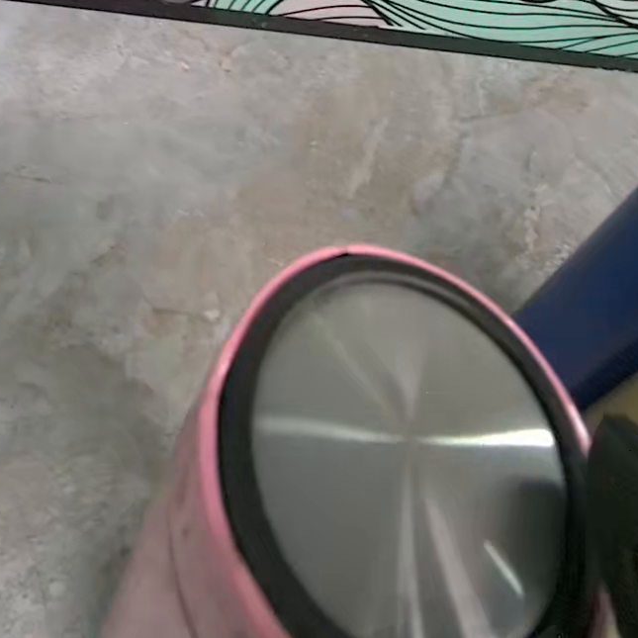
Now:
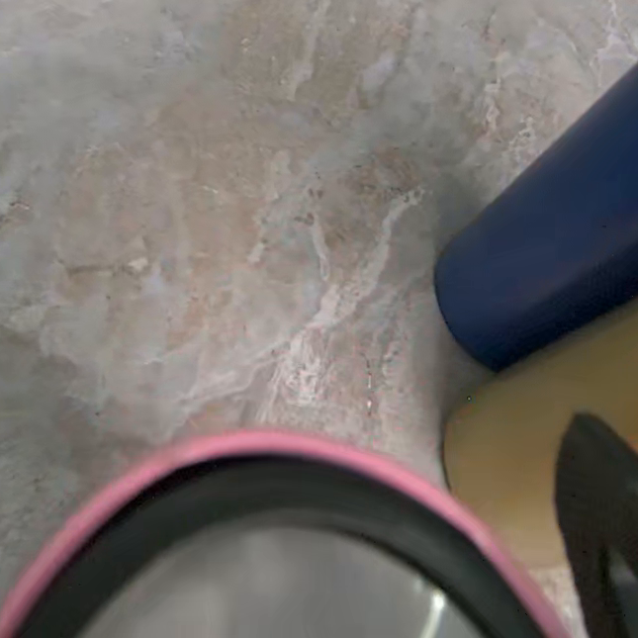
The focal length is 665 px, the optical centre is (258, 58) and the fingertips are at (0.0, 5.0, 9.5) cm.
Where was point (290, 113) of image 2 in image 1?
[349, 209]
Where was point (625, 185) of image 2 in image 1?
out of view
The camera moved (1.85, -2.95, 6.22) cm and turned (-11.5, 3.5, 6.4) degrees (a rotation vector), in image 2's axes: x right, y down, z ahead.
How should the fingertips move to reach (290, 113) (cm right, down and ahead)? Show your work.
Same point in image 1: (349, 209)
Lens distortion: small, but non-square pixels can throw off triangulation
Depth ≈ 36.0 cm
Right of the camera ≈ 1.7 cm
Down from the camera ≈ 2.8 cm
Offset = (right, down, depth) - fingertips = (1.7, 2.8, 36.0) - (0.0, 5.0, 9.5) = (1.7, -2.2, 26.5) cm
If I closed now, would that point be between the fingertips? no
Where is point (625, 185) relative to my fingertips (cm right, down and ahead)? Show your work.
Same point in image 1: out of view, so can't triangulate
Depth ≈ 20.7 cm
Right of the camera ≈ 11.5 cm
Down from the camera ≈ 3.7 cm
Offset = (right, down, depth) - fingertips = (11.5, 3.7, 20.7) - (0.0, 5.0, 9.5) = (11.5, -1.3, 11.2) cm
If I closed now, would that point be between the fingertips? no
